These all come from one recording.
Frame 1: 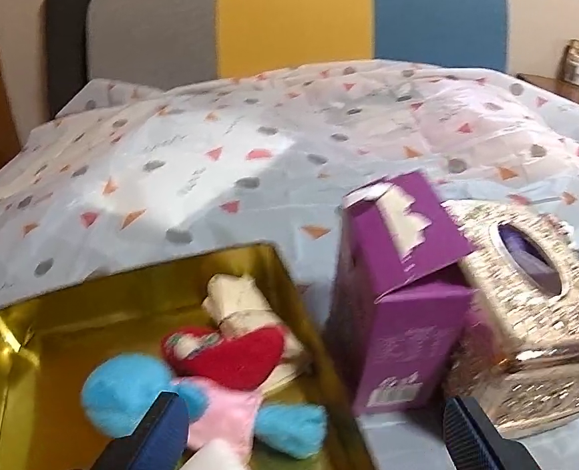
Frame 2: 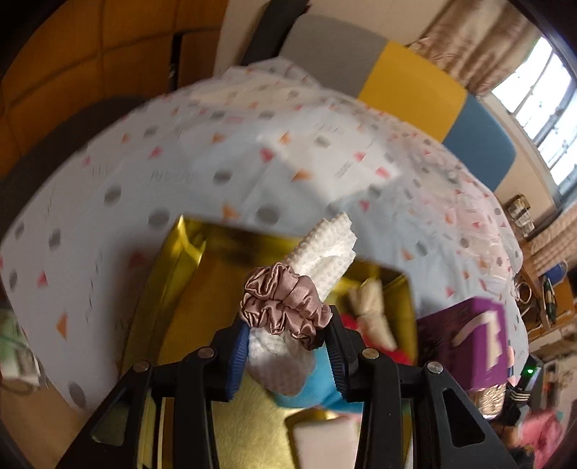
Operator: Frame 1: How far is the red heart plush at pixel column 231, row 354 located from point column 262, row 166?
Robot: 39 cm
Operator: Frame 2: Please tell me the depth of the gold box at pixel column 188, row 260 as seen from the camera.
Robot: 24 cm
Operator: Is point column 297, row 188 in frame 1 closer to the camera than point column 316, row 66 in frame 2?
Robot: Yes
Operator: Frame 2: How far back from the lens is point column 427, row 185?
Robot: 55 cm
